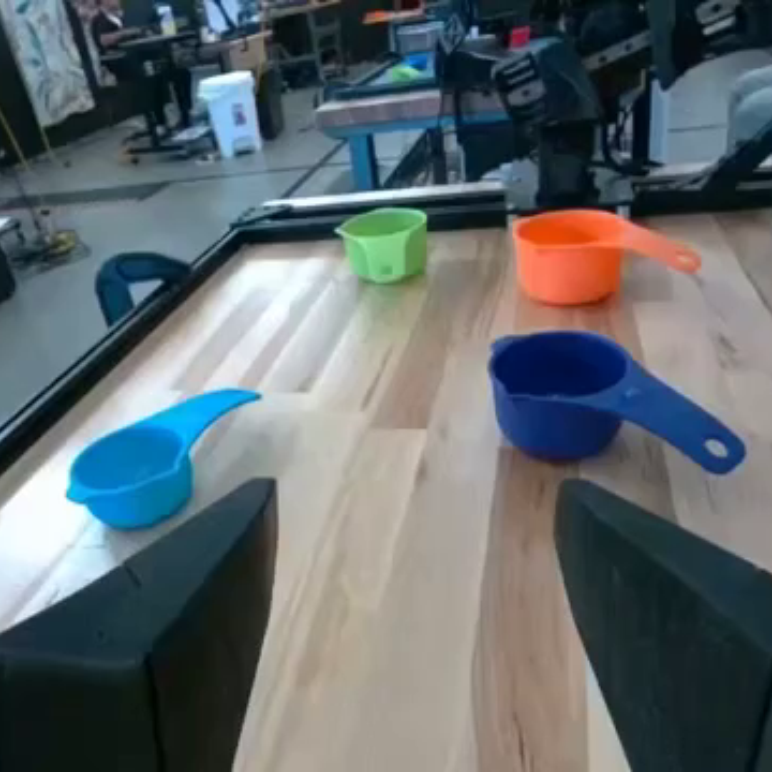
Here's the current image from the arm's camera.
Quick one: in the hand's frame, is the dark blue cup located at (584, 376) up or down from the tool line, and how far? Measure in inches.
Shift 2.9 in down.
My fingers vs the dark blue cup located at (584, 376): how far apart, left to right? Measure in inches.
Estimate: 4.6 in right.
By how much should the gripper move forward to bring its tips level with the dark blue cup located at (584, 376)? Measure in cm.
Roughly 28.4 cm.
